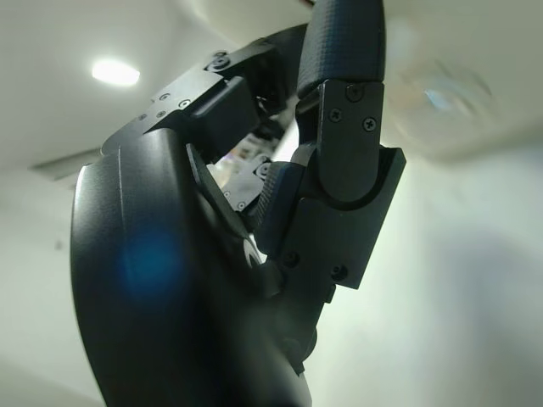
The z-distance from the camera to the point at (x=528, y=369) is 8.7 cm.
